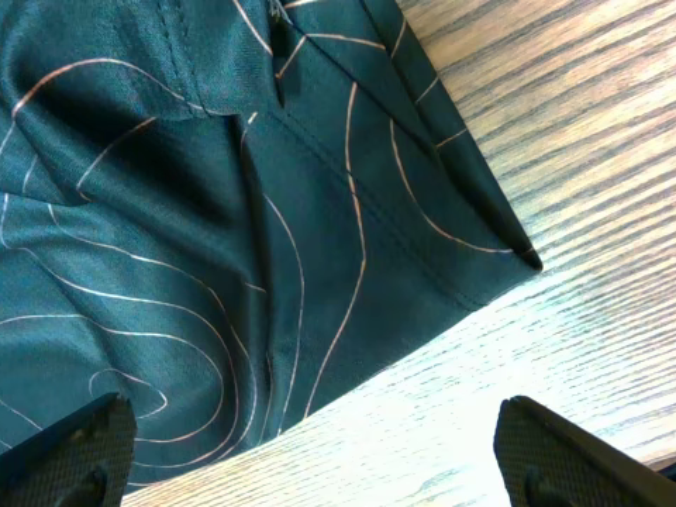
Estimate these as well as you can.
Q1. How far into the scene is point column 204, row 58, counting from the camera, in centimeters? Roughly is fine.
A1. ~9 cm

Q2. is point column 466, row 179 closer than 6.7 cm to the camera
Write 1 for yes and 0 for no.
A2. 0

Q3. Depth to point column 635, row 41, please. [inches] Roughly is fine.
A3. ~4 in

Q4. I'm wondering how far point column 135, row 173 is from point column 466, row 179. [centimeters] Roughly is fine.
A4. ~8 cm

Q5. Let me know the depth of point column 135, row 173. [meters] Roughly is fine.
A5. ~0.10 m

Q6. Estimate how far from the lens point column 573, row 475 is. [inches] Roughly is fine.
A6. ~3 in

